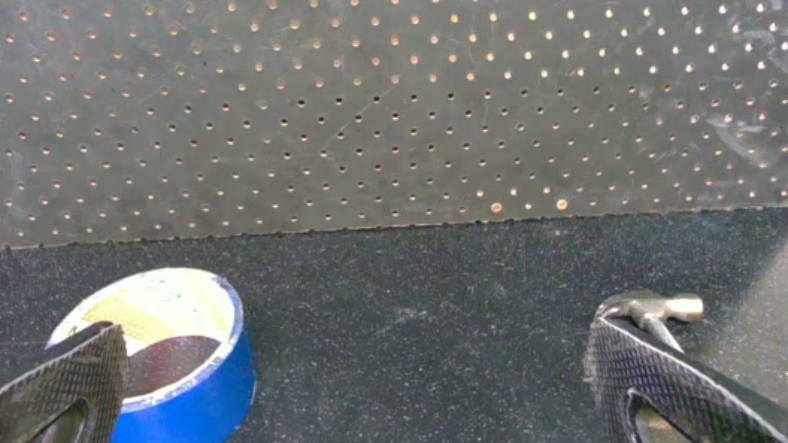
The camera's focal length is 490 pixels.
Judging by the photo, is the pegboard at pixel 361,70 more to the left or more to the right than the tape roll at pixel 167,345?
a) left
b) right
b) right
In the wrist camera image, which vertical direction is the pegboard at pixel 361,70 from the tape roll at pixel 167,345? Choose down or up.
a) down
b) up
b) up
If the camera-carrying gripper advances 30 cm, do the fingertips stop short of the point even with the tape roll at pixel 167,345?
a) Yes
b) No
b) No
